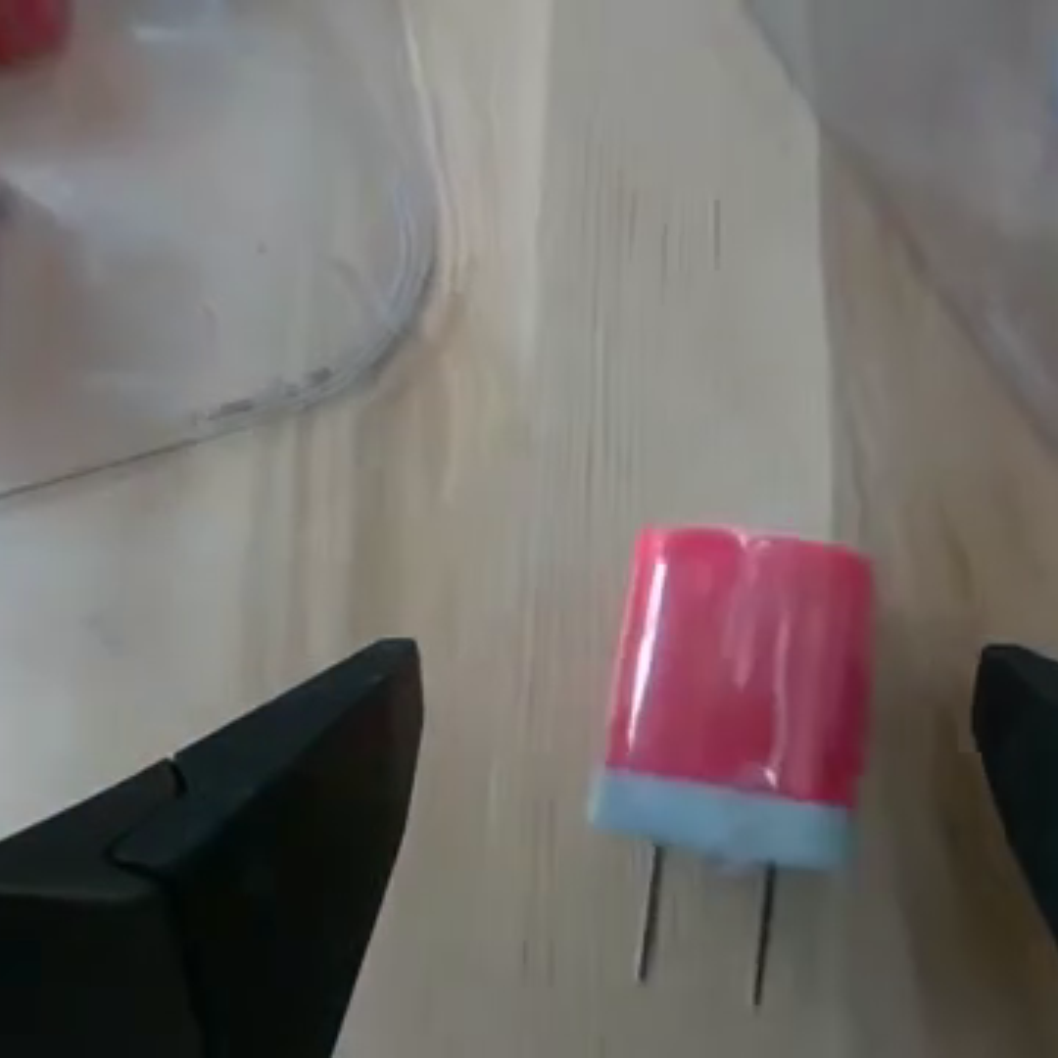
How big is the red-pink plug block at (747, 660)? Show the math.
Physical size ≈ 3.5 cm
Edge pixels: (714, 855), (769, 537)
Size in pixels = sqrt((769 - 714)^2 + (855 - 537)^2) = 323 px
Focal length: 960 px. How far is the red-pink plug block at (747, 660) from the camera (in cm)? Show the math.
Distance from the camera = focal length * physical size / size in pixels = 960 * 3.5 / 323 = 10.4 cm
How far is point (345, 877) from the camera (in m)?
0.084
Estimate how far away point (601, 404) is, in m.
0.141
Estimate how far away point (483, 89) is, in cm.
15.9
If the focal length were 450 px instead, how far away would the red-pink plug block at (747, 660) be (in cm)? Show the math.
Distance from the camera = focal length * physical size / size in pixels = 450 * 3.5 / 323 = 4.9 cm
